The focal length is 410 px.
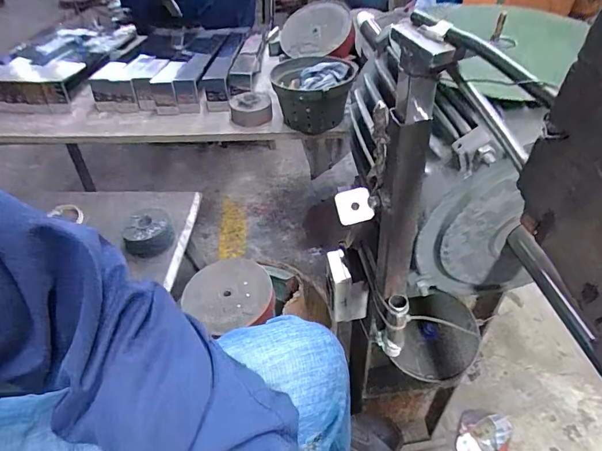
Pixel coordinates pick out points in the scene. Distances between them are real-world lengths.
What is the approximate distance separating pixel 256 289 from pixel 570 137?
26.71 inches

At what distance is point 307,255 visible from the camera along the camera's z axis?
1522 millimetres

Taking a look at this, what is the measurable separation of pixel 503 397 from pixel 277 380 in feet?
3.302

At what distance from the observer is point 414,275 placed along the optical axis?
405mm

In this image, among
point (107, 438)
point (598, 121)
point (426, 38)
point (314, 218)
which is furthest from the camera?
point (314, 218)

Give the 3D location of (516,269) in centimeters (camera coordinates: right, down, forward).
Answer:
(21.2, 4.3, 40.0)

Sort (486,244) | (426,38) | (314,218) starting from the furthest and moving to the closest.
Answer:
(314,218), (486,244), (426,38)

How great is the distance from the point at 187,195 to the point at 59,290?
27.43 inches

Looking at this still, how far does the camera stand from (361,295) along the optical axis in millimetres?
576

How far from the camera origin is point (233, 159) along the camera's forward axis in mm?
2048

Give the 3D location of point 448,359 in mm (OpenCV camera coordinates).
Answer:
(203, 185, 558)

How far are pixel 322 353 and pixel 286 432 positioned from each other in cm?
9.0

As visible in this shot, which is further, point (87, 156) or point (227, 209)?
point (87, 156)

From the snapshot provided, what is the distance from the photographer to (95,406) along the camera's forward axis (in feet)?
0.966

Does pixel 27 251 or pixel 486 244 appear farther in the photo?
pixel 486 244

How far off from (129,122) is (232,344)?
77.7 cm

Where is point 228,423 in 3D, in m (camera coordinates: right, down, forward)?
(-0.049, 0.134, 0.274)

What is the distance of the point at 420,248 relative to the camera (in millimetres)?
372

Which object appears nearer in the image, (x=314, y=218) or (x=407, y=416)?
(x=407, y=416)

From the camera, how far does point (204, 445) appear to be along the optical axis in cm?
26.5

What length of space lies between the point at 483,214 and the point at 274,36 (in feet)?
4.020

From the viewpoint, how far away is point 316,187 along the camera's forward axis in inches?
67.07

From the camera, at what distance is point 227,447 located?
26.7 cm
